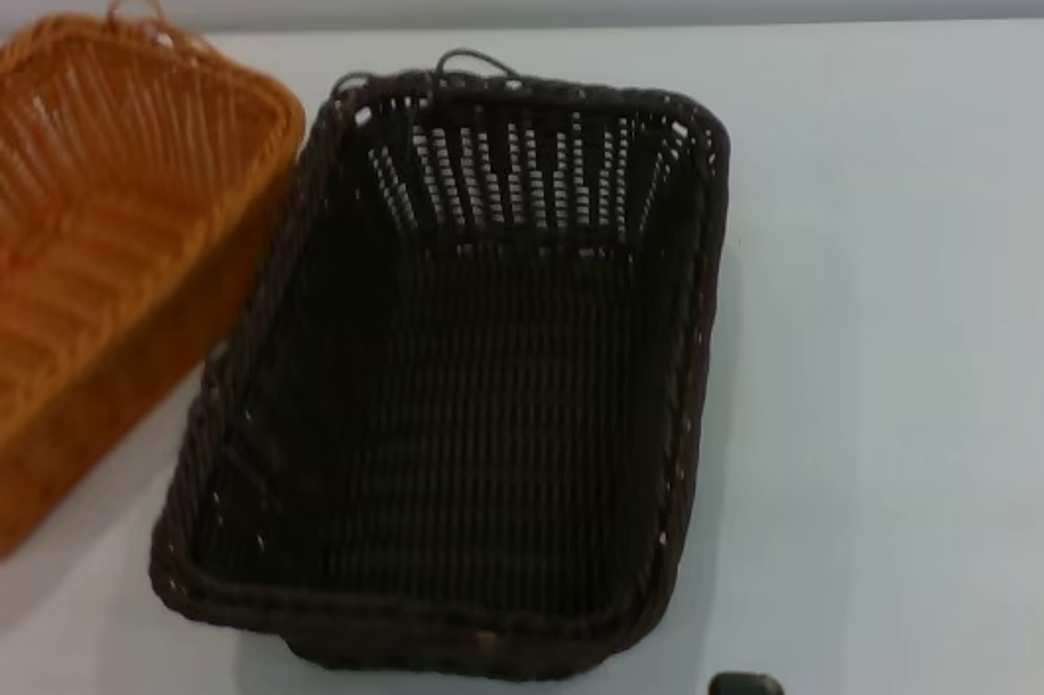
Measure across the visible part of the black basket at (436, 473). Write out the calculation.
Physical size ≈ 20.5 cm
Edges: (230, 345), (703, 405)
Apparent size = √((703 - 230)² + (405 - 345)²) = 477 px
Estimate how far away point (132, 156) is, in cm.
69.9
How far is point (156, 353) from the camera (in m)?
0.60
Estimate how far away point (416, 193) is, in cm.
64.5
